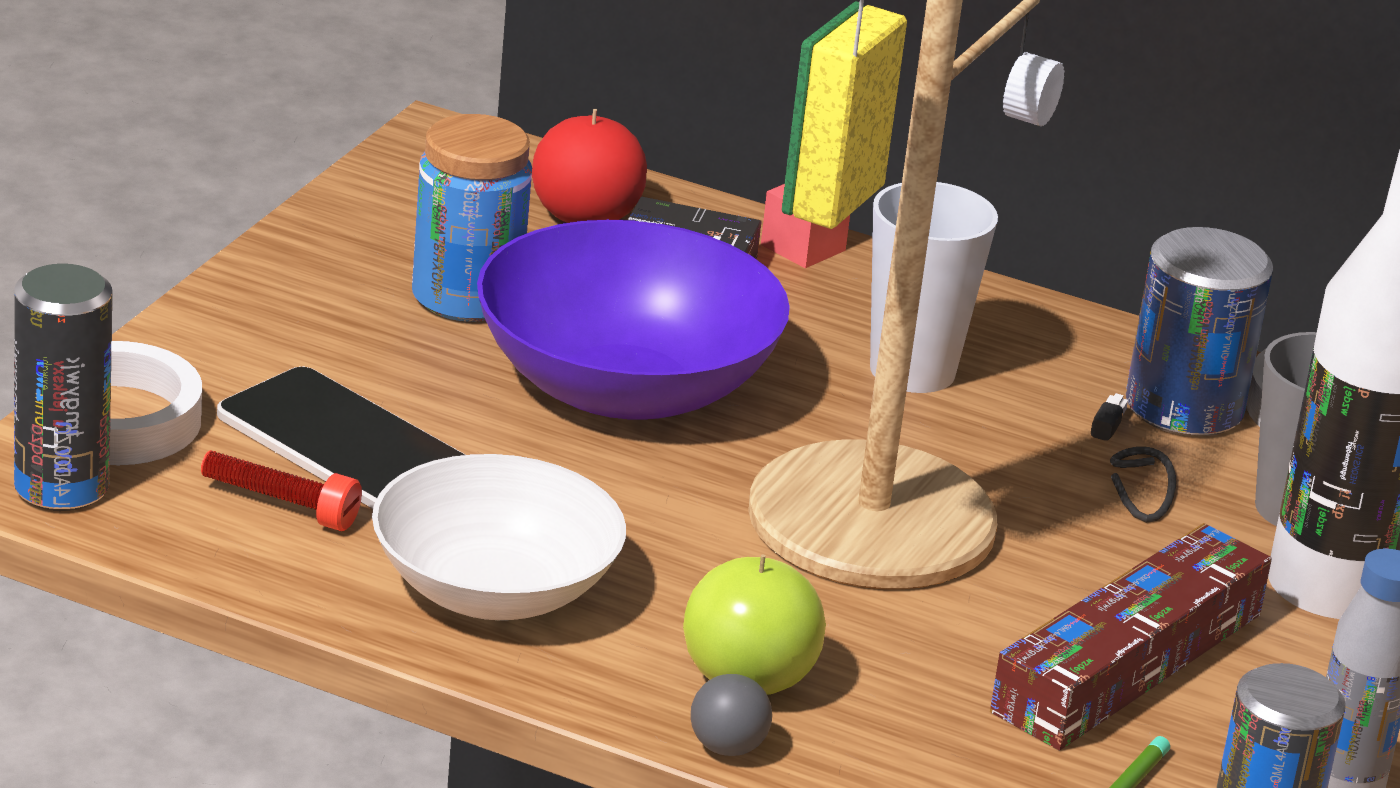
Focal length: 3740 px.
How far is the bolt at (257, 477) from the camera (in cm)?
215.7
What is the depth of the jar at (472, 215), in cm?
230.6
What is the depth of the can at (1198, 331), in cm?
227.3
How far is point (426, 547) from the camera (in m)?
2.083
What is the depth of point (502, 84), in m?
2.735
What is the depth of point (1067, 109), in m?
2.547
